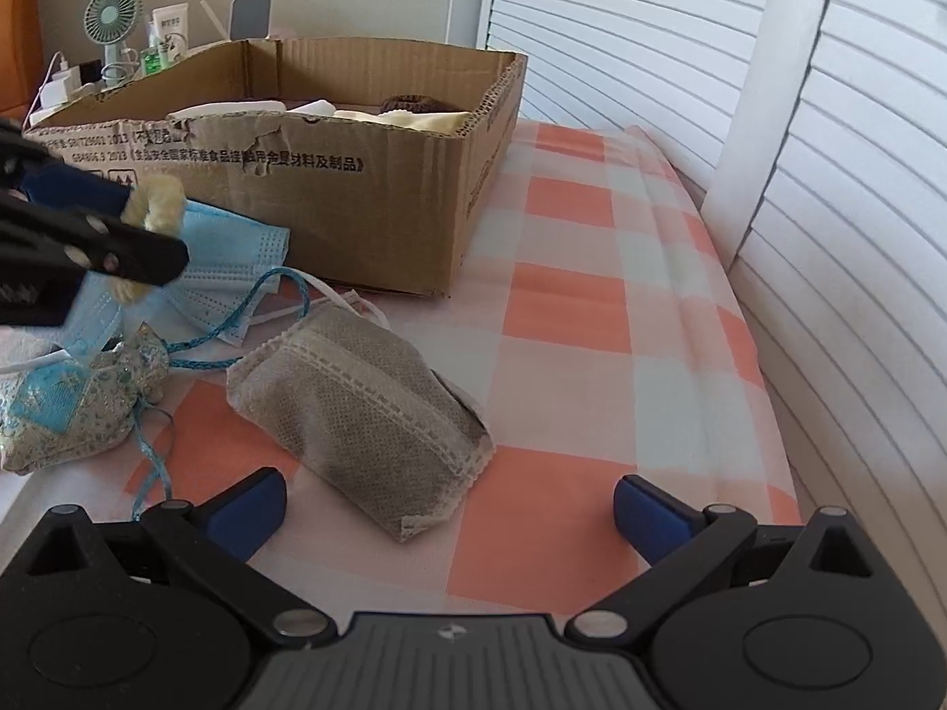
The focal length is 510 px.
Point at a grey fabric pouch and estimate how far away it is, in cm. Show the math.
Position in the image: (367, 423)
Edges: (315, 474), (416, 349)
Span in pixels = sqrt((416 - 315)^2 + (474 - 349)^2) = 161 px
True span: about 5.1 cm
Distance from the camera = focal length * true span / span in pixels = 510 * 5.1 / 161 = 16.2 cm
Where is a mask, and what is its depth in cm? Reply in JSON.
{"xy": [230, 252], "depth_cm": 18.5}
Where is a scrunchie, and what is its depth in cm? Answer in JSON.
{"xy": [158, 204], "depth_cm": 14.8}
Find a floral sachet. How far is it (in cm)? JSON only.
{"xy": [73, 402], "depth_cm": 13.6}
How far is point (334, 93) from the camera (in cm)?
38.8
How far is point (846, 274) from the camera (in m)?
0.229
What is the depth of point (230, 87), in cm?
36.7
